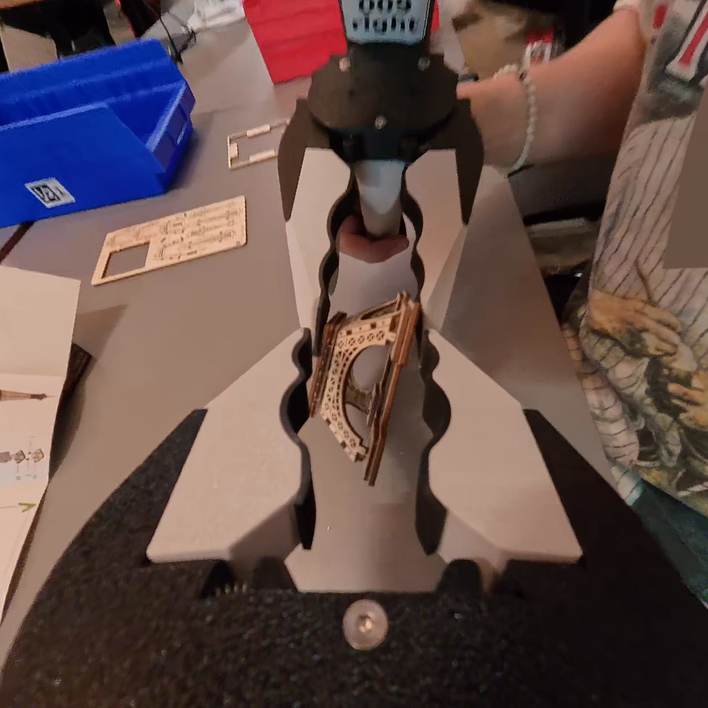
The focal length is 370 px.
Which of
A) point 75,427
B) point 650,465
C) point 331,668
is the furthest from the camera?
point 75,427

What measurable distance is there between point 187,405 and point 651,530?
0.33 m

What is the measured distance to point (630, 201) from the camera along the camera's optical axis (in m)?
0.20

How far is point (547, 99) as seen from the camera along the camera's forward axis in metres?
0.27

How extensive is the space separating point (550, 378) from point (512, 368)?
2.4 centimetres

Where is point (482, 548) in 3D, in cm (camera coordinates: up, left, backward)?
(-3.4, -2.3, -6.2)

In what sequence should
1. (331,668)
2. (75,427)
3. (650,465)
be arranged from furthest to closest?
(75,427), (650,465), (331,668)

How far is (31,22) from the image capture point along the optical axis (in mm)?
2546

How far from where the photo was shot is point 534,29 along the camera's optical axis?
886 mm

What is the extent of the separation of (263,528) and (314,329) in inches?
4.42

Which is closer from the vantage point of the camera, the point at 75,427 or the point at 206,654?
the point at 206,654

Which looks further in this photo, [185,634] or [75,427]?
[75,427]

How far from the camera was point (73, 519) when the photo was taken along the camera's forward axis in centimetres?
24.4

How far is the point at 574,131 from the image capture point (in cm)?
28.7

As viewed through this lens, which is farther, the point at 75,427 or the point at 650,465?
the point at 75,427

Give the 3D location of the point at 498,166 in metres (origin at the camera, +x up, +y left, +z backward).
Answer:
(0.150, -0.119, -0.304)

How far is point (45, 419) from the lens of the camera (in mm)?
275

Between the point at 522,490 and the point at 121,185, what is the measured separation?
0.56 meters

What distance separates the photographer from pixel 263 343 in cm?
30.5

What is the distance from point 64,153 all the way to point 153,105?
0.654 ft

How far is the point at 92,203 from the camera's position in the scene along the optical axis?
1.607 feet

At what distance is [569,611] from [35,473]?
0.33 meters

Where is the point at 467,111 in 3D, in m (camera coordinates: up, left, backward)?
(0.120, -0.058, -0.189)
